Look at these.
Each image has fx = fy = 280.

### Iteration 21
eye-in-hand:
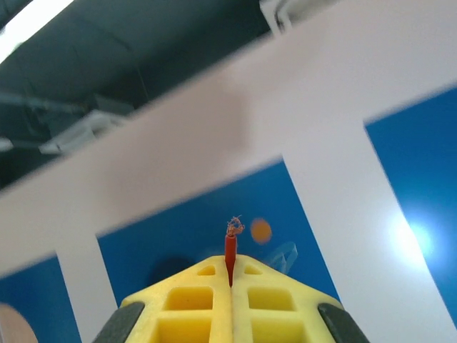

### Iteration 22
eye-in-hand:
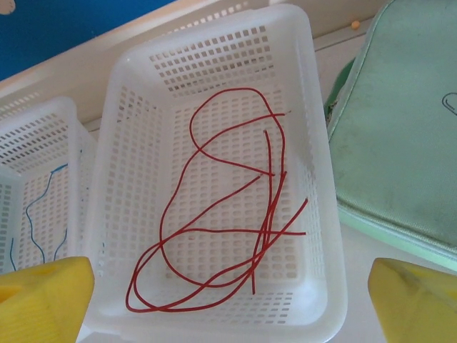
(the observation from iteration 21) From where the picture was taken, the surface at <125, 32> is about 245 centimeters away.
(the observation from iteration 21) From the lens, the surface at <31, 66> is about 217 centimeters away.
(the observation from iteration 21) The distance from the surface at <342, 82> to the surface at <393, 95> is 7 centimeters.
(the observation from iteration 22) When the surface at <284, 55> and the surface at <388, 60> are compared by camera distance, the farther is the surface at <284, 55>.
